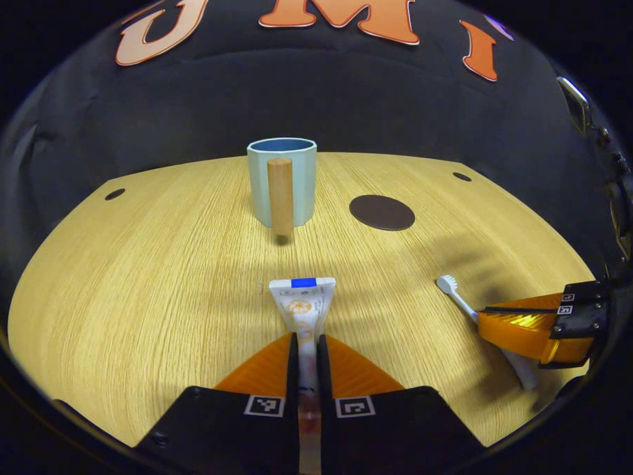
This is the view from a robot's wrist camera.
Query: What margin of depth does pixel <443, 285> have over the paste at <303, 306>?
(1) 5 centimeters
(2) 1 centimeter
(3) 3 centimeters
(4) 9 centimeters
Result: 1
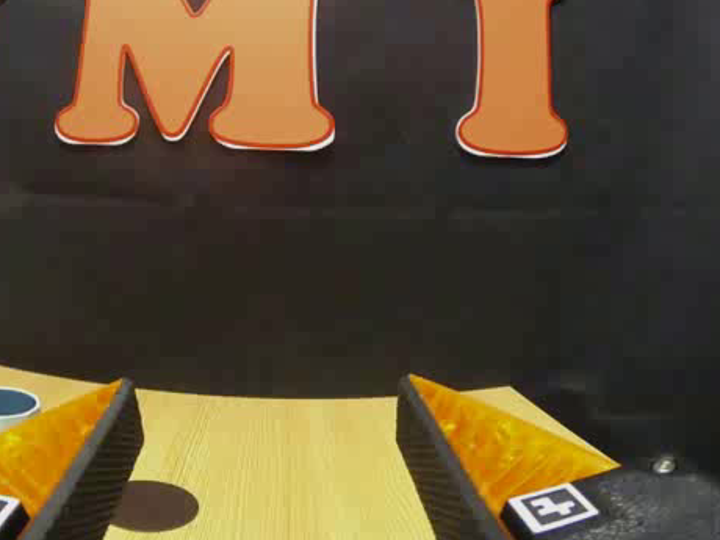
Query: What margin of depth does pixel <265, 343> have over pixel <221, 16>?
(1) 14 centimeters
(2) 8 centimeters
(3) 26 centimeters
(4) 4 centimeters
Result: 1
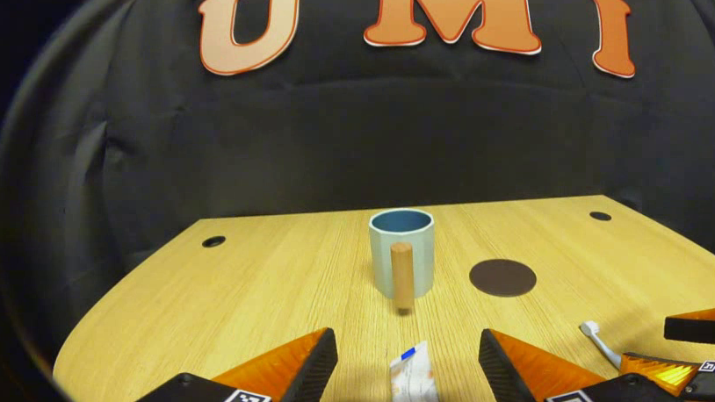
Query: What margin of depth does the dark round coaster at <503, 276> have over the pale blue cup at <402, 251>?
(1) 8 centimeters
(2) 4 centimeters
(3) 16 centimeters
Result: 1
